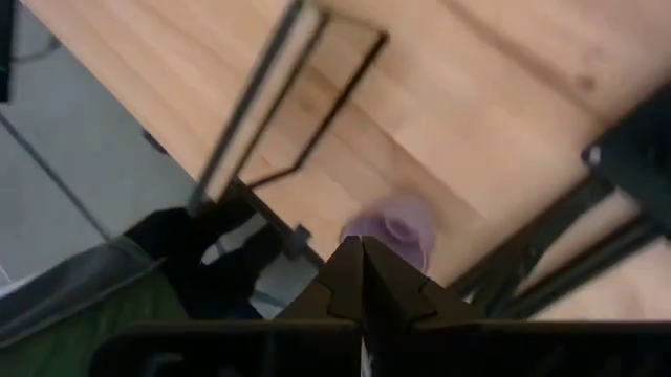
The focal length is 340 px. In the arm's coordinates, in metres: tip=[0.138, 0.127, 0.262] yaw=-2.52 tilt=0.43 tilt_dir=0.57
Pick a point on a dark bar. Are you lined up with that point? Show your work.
Dark bar: at (636, 234)
Going straight down, the gripper lands at: (460, 127)
Offset right in the image ≈ 0.160 m
Offset up in the image ≈ -0.080 m
Image right, in the arm's axes = (cos(yaw), sin(yaw)) = (cos(-2.52), sin(-2.52)) = (-0.813, -0.582)
Image up, in the arm's axes = (-sin(yaw), cos(yaw)) = (0.582, -0.813)
Move = offset right × image right + offset up × image up = 0.160 × (-0.813, -0.582) + (-0.080) × (0.582, -0.813) = (-0.177, -0.028) m
New position = tip + move = (0.138, 0.127) + (-0.177, -0.028) = (-0.039, 0.099) m
Length of the move = √((-0.177)² + (-0.028)²) = 0.179 m
Lined up (within 0.02 m)? 0.179 ≥ 0.02, so no
